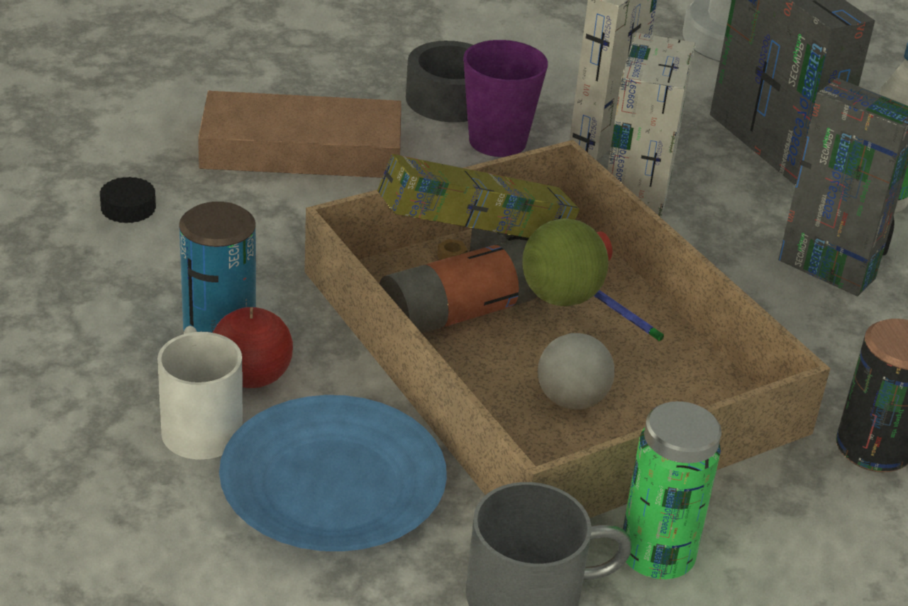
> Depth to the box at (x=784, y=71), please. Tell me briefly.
Depth: 5.7 feet.
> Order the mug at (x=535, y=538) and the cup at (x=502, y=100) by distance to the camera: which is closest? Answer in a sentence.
The mug is the nearer one.
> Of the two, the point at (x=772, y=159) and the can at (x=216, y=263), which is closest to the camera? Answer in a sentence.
The can at (x=216, y=263) is nearer the lens.
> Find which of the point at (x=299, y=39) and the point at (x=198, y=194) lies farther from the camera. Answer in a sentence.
I'd go with the point at (x=299, y=39).
